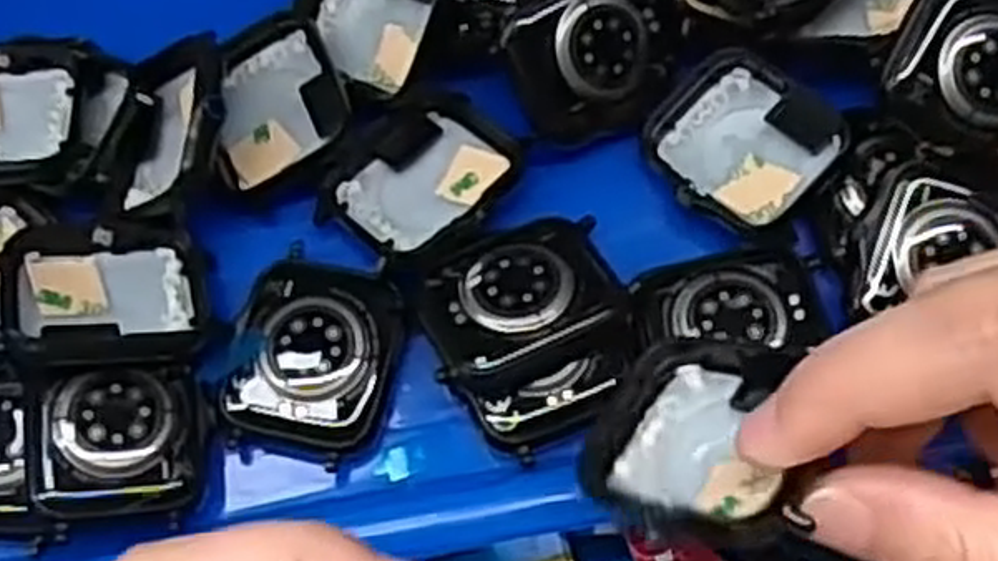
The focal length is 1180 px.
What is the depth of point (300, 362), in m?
0.255
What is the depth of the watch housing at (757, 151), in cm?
27.8
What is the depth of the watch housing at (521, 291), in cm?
25.8
